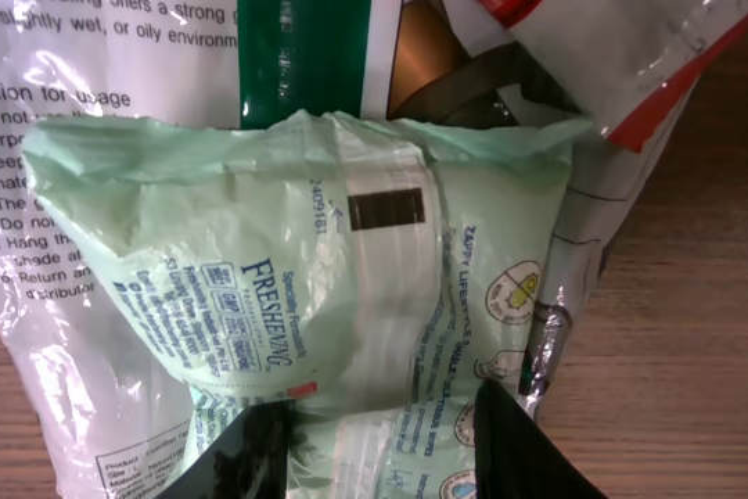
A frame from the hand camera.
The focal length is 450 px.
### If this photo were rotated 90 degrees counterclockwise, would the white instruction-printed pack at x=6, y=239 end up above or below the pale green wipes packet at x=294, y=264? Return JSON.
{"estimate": "below"}

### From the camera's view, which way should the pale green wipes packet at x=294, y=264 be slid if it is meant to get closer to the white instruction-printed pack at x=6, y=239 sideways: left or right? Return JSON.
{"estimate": "left"}

